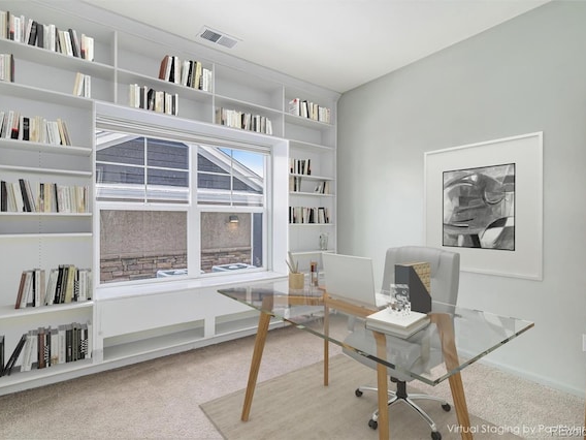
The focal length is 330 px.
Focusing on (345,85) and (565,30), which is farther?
(345,85)

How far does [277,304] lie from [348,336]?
0.59m

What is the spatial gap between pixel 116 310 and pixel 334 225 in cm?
267

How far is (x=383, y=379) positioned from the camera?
1462 mm

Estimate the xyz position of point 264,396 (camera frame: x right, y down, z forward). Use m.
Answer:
(-0.20, 1.25, 2.32)

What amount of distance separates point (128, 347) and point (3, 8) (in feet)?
9.19

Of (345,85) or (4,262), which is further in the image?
(345,85)

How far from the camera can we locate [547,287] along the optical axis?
8.43 ft

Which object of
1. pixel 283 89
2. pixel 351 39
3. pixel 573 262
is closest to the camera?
pixel 573 262

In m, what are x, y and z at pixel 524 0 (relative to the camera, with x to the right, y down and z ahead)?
(1.75, -1.66, 2.52)

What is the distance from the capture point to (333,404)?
2231 mm

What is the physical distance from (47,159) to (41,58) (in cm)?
77

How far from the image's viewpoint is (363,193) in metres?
4.04

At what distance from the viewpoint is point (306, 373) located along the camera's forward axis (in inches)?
105

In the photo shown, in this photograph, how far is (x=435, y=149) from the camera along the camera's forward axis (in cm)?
330

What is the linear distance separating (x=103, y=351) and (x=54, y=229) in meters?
1.11

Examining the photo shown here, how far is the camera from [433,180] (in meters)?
3.29

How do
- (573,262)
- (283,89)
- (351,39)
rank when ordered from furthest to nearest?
(283,89)
(351,39)
(573,262)

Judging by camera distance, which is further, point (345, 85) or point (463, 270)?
point (345, 85)

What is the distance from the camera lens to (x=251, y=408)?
2169 mm

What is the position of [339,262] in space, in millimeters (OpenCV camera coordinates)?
(270, 247, 1904)

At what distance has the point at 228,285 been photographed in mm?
3285

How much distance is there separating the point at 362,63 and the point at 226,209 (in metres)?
2.16
